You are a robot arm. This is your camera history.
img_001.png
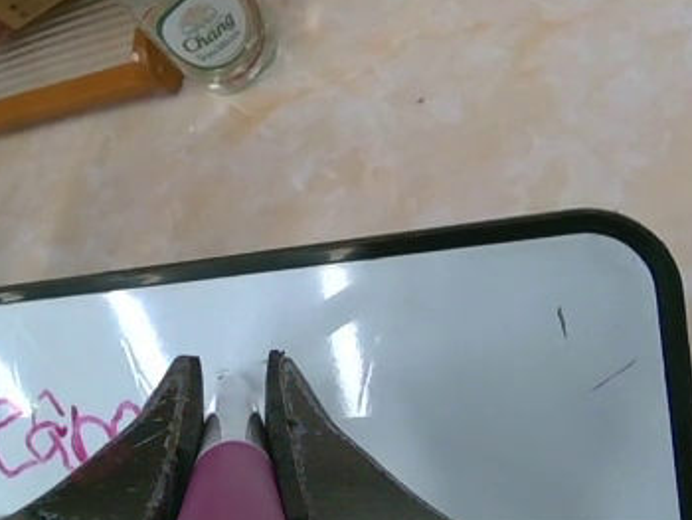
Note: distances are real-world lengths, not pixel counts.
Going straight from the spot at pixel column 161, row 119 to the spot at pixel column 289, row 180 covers 11.4 cm.
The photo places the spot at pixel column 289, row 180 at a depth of 41.4 cm.
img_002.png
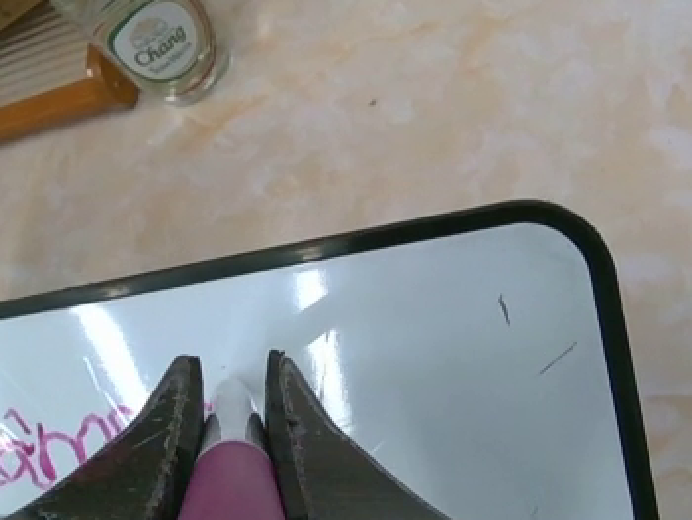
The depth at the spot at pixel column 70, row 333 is 22.9 cm.
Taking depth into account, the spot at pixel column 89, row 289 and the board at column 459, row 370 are 10.9 cm apart.
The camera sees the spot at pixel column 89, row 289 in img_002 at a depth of 22.5 cm.
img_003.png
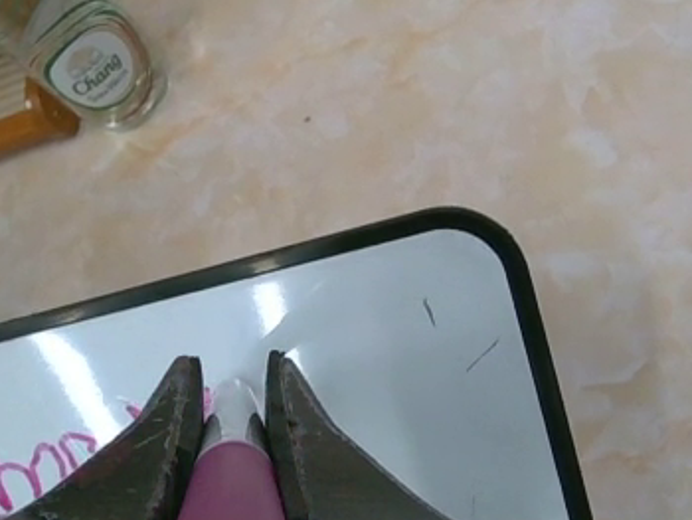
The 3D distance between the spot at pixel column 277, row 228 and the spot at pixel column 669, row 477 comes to 20.6 cm.
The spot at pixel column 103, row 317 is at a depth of 22.3 cm.
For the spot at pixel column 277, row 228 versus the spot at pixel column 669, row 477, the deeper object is the spot at pixel column 277, row 228.
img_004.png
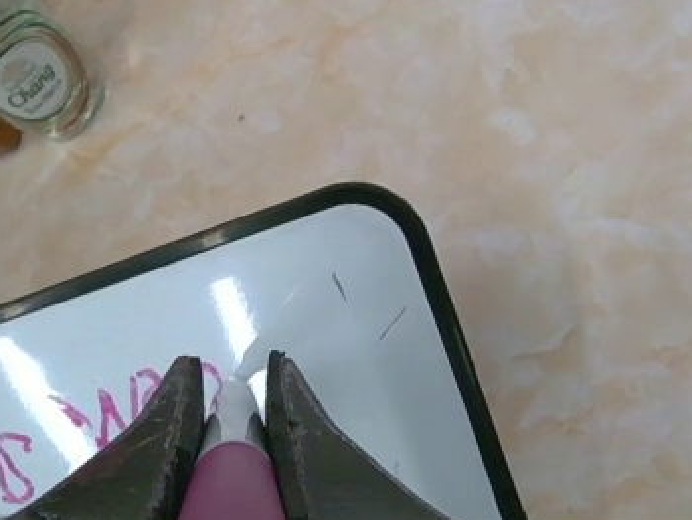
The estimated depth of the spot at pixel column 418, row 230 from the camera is 20.5 cm.
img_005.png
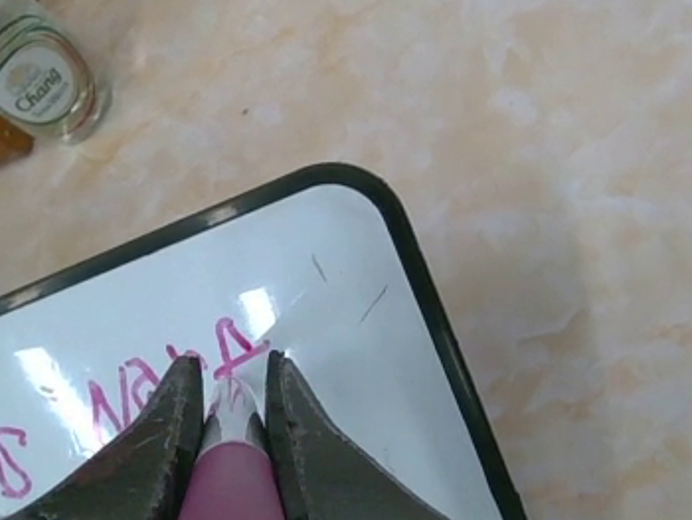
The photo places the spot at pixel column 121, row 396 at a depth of 22.5 cm.
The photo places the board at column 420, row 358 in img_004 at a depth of 21.1 cm.
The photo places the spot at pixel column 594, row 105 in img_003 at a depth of 35.7 cm.
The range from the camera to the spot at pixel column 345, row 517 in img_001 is 7.8 cm.
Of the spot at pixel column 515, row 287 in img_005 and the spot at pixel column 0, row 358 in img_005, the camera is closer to the spot at pixel column 0, row 358 in img_005.
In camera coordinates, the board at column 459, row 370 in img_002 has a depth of 20.1 cm.
